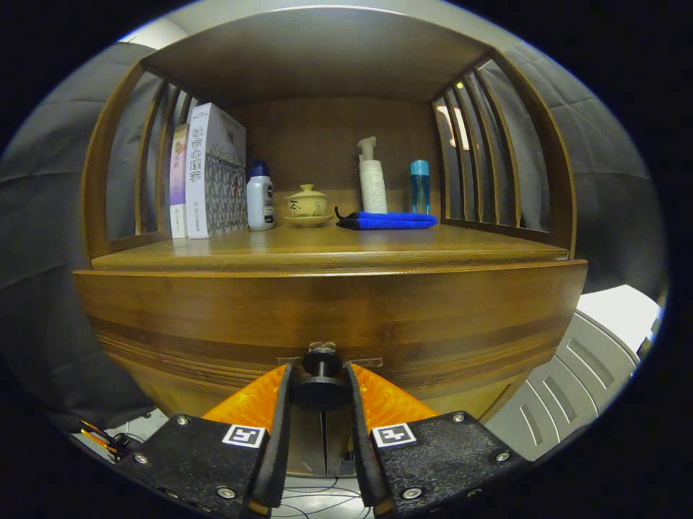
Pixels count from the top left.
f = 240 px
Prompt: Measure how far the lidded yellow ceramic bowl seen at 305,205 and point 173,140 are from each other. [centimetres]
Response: 28.0

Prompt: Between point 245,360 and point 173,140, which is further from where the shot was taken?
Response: point 173,140

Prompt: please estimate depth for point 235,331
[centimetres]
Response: 14.6

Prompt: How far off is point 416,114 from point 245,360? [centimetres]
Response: 63.1

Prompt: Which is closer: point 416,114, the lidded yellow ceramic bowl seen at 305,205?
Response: lidded yellow ceramic bowl seen at 305,205

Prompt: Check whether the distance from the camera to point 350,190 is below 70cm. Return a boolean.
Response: true

